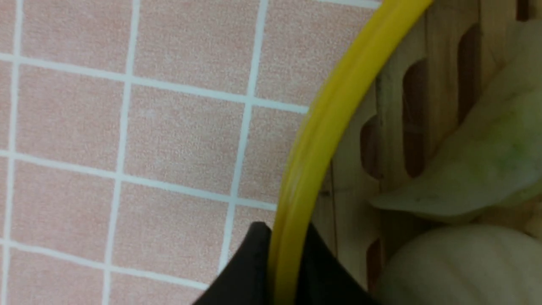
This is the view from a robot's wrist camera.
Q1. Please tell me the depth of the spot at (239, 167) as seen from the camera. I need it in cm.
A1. It's 15.8 centimeters away.

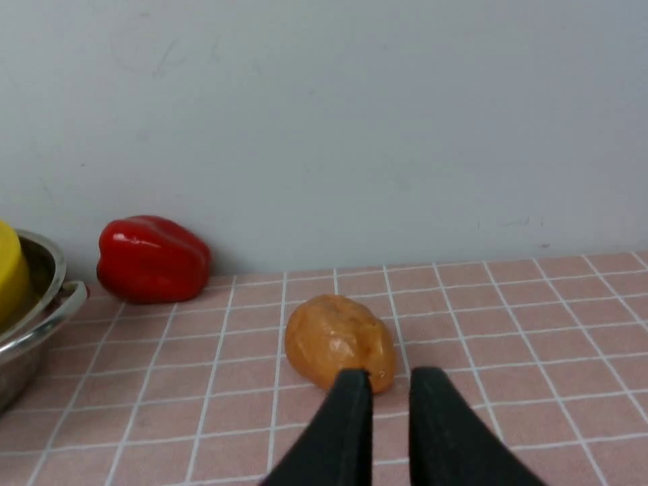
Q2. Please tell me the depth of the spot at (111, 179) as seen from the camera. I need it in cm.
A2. It's 58.1 centimeters away.

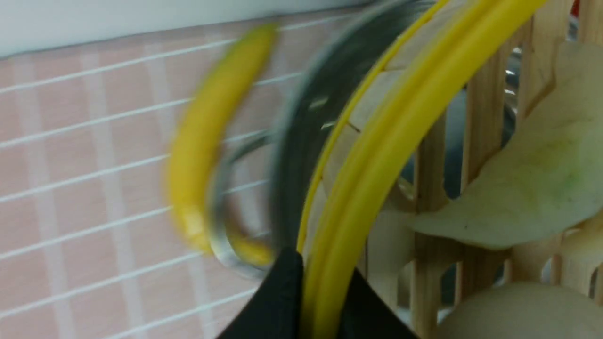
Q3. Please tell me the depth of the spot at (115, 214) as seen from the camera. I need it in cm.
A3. It's 30.4 centimeters away.

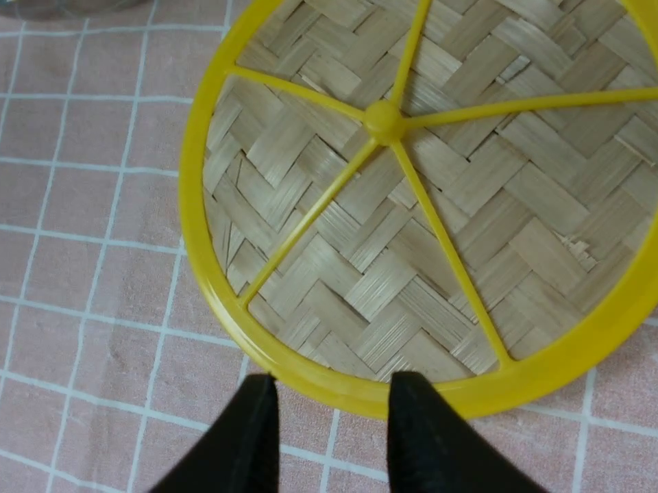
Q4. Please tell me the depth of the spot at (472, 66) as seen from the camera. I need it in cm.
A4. It's 24.9 centimeters away.

